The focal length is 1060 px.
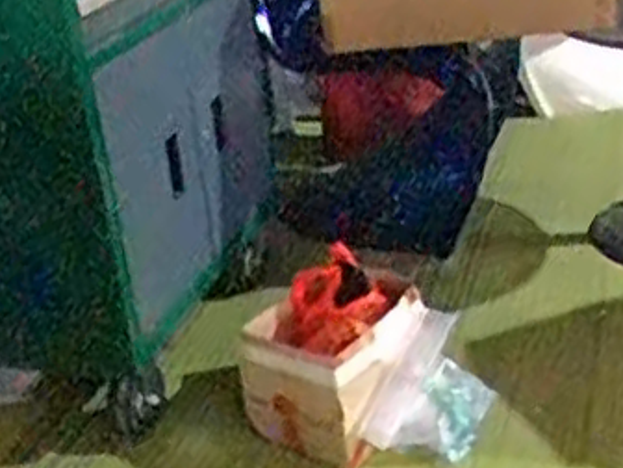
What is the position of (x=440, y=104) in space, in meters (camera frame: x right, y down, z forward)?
(0.285, -0.286, 2.356)

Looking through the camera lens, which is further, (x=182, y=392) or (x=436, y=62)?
(x=436, y=62)

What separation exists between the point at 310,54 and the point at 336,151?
16.99 inches

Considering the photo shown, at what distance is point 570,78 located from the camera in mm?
2607

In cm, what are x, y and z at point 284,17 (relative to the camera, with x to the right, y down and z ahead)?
(-5.3, -42.5, 207.7)

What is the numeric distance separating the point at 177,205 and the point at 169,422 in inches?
14.17

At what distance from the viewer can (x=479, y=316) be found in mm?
2038

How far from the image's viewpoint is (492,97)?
2.335m

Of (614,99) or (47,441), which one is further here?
(614,99)

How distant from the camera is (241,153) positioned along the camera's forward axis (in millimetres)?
1969

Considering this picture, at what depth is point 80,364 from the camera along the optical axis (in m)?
1.744

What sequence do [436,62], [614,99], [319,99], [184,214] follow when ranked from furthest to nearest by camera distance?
1. [614,99]
2. [319,99]
3. [436,62]
4. [184,214]

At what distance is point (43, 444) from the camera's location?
182.8cm

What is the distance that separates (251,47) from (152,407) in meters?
0.747

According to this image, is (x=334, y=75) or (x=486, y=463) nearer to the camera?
(x=486, y=463)

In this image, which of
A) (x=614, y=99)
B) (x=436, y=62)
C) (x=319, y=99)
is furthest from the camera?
(x=614, y=99)

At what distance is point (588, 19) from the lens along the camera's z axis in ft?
6.252

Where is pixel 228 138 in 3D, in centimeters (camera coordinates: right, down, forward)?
(-15.6, -18.0, 199.2)

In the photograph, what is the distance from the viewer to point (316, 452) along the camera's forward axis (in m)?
1.640

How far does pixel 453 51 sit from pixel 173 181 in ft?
2.376

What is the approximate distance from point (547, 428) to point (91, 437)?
77.2cm

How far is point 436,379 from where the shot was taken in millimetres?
1671

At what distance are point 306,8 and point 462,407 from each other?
0.847m
